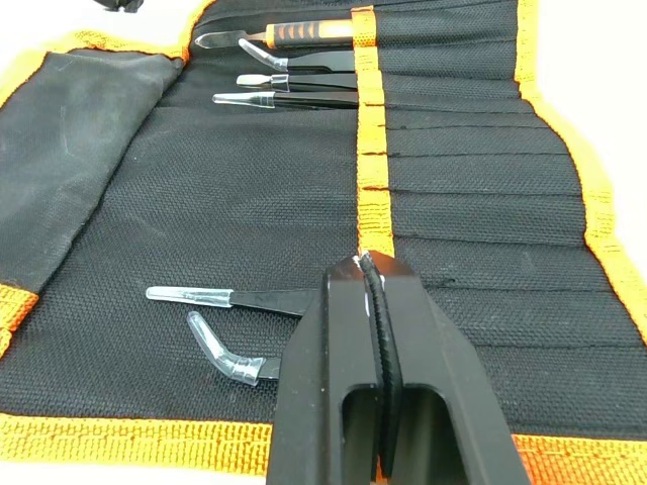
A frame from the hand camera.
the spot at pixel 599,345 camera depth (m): 0.097
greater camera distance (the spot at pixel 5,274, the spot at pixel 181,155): spot at pixel 181,155
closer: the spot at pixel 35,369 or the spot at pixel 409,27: spot at pixel 35,369
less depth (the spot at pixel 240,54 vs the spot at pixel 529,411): spot at pixel 529,411
